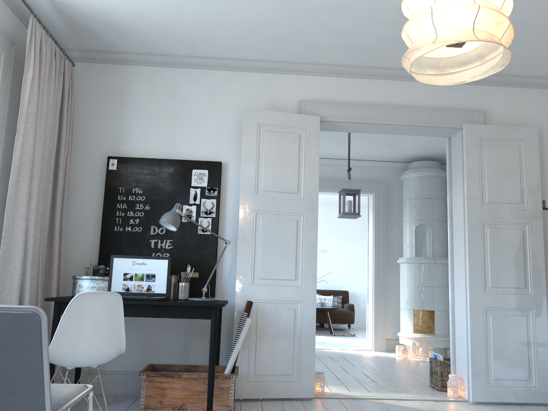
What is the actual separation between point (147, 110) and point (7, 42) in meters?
1.15

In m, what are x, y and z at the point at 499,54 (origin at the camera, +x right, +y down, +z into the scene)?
(0.74, -0.53, 1.56)

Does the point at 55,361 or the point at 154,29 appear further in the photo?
the point at 154,29

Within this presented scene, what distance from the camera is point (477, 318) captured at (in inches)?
154

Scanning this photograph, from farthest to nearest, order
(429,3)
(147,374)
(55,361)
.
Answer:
(147,374), (55,361), (429,3)

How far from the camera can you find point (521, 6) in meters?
3.22

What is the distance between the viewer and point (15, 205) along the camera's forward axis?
310 cm

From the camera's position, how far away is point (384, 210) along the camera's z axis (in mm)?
7145

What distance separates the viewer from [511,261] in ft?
13.1

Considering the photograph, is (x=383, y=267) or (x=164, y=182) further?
(x=383, y=267)

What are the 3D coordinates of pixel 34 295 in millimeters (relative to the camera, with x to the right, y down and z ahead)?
(-1657, 564, 3284)

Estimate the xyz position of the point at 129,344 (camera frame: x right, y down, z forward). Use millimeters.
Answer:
(-1156, 1043, 3803)

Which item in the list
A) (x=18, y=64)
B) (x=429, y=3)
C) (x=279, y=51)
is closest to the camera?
(x=429, y=3)

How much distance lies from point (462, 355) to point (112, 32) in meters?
3.91

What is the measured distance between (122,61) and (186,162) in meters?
1.07

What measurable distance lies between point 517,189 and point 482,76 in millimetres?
2887

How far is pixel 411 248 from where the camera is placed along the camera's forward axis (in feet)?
21.9

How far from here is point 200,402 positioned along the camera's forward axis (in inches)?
126

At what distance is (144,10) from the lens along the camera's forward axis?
3433 millimetres

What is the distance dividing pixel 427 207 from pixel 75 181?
4.67 metres

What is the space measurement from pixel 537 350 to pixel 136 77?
4.09m

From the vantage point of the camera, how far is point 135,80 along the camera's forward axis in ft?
13.5

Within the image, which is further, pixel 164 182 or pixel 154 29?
pixel 164 182
